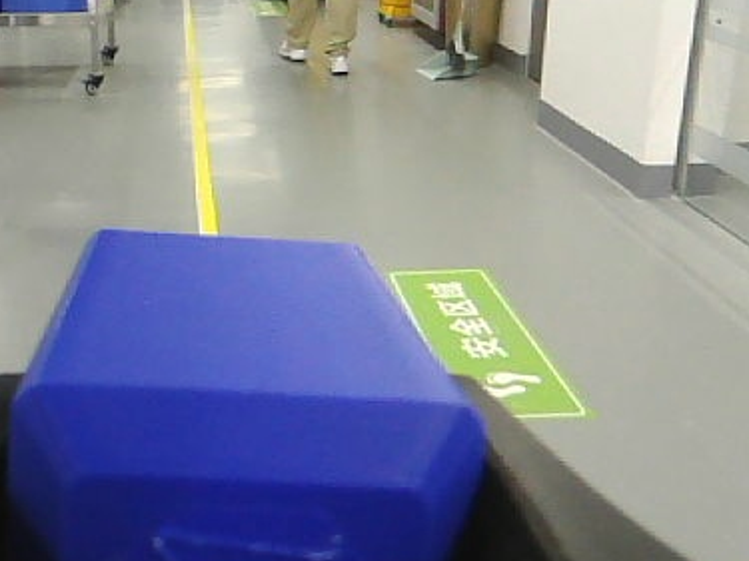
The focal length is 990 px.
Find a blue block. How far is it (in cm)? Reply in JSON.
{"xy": [236, 412], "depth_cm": 9.2}
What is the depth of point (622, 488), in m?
1.792
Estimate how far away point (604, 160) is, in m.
3.538
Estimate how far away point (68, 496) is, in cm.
8.6
